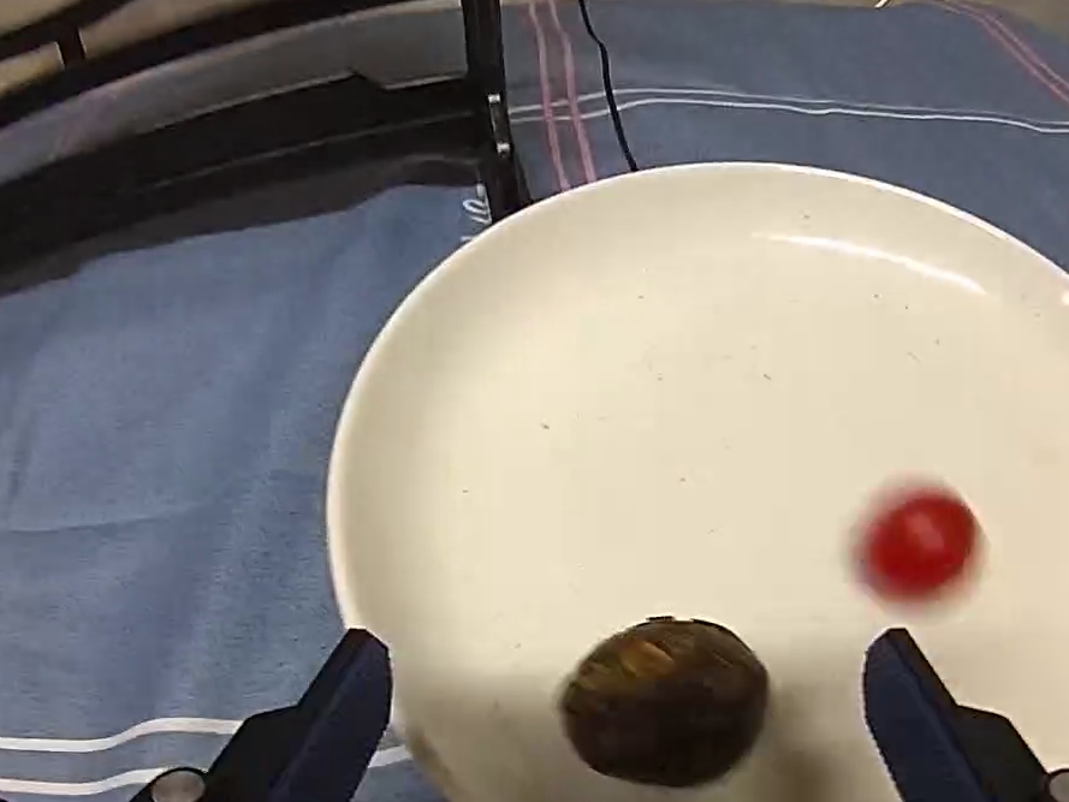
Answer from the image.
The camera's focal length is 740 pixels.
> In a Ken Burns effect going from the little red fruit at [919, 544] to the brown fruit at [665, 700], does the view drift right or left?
left
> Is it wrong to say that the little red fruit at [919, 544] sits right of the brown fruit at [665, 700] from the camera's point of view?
no
